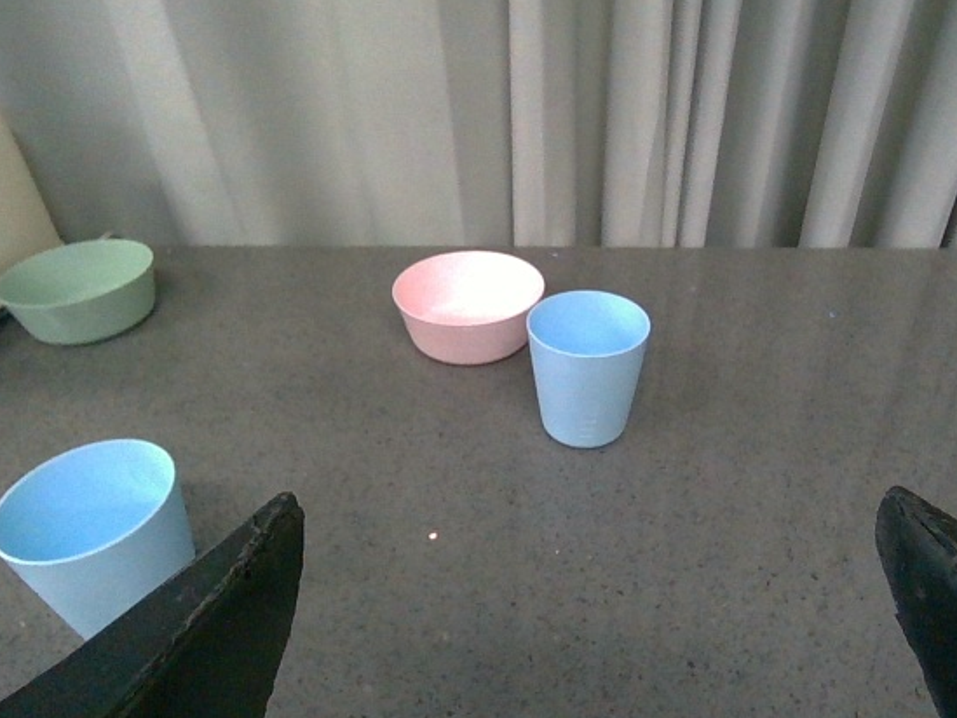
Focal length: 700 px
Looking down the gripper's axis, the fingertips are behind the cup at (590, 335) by 34.4 centimetres.
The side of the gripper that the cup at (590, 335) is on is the right.
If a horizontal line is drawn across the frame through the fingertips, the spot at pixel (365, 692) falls below it.
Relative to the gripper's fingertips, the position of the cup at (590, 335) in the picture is higher.
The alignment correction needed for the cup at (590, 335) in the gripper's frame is 3.2 centimetres right and 15.9 centimetres down.
